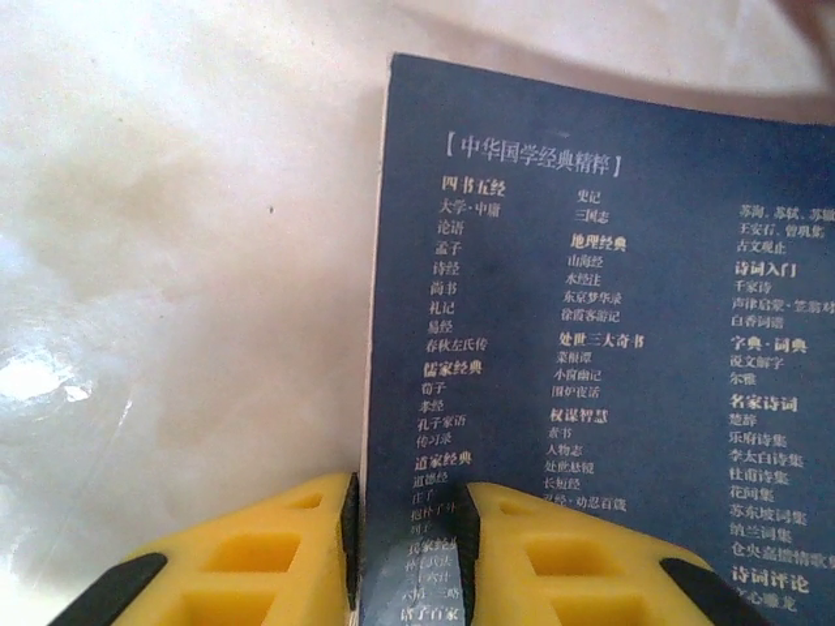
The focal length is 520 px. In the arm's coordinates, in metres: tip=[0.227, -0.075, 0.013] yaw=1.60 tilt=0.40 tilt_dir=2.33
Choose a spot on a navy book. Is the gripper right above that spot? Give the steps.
Navy book: pixel (604, 326)
Going straight down, the gripper lands at: (413, 504)
Offset right in the image: about 0.034 m
Offset up in the image: about 0.033 m
Image right, in the arm's axes = (cos(yaw), sin(yaw)) = (cos(1.60), sin(1.60)) = (-0.029, 1.000)
Image up, in the arm's axes = (-sin(yaw), cos(yaw)) = (-1.000, -0.029)
Move = offset right * image right + offset up * image up = 0.034 * (-0.029, 1.000) + 0.033 * (-1.000, -0.029) = (-0.034, 0.033) m
Target = tip + move = (0.227, -0.075) + (-0.034, 0.033) = (0.193, -0.042) m
Distance to move = sqrt((-0.034)^2 + 0.033^2) = 0.047 m
Lined up (within 0.02 m)? 0.047 >= 0.02, so no
